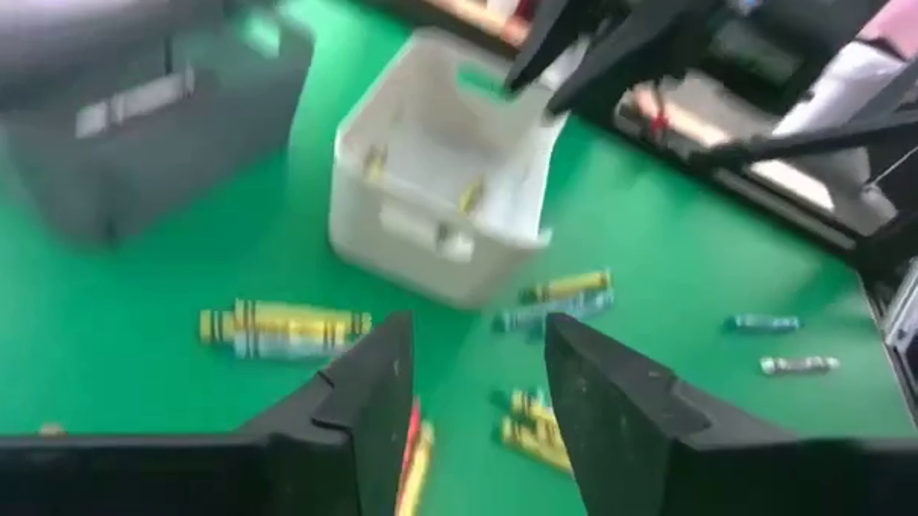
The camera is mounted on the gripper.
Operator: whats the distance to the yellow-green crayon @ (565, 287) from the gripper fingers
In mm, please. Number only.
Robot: 279
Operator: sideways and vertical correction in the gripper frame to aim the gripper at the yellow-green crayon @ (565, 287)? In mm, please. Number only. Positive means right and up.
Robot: (87, -101)
